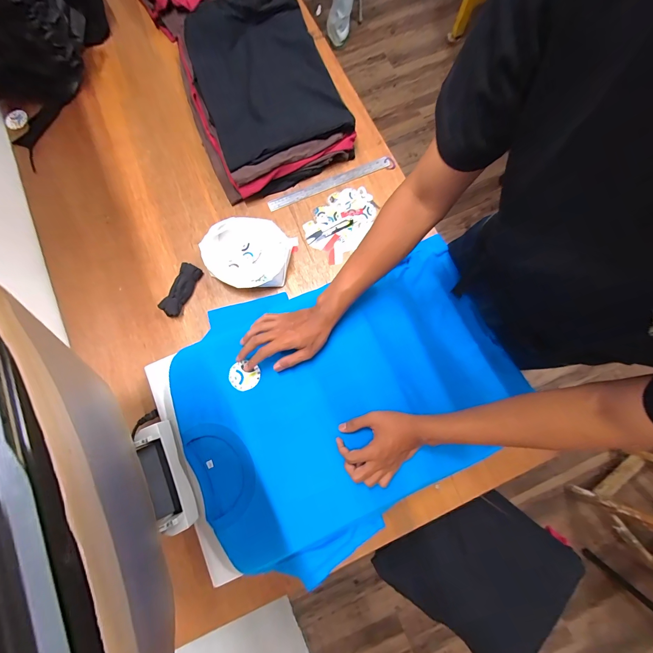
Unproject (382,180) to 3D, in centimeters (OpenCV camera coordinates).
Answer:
(14.3, -37.1, 74.8)

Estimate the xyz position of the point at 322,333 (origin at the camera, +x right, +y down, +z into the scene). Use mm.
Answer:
(-8, 13, 523)

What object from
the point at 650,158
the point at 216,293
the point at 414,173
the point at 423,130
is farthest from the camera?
the point at 423,130

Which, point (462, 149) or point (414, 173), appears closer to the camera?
point (462, 149)

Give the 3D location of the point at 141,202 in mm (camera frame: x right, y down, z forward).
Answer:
(-468, -315, 745)

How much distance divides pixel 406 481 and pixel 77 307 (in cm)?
82.2

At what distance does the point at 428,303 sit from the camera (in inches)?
27.02

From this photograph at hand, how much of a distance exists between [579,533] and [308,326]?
1600 millimetres

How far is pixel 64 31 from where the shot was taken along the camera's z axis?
68.1 centimetres

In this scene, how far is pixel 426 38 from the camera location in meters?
1.92

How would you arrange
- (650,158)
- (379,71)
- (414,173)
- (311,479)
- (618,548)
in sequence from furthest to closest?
(379,71), (618,548), (311,479), (414,173), (650,158)

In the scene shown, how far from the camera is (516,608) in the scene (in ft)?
2.40

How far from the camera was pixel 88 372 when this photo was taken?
0.46 metres

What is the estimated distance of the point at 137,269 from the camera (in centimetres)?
71.5

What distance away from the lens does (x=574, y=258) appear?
1.149 feet

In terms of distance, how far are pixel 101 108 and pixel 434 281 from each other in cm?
98.2

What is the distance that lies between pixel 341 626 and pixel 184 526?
1260mm

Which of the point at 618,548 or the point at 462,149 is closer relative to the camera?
the point at 462,149

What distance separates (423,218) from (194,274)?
1.669 ft

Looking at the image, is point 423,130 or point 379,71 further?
point 379,71

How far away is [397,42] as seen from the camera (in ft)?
6.22

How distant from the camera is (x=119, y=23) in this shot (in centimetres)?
84.0

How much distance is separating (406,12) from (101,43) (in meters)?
2.06
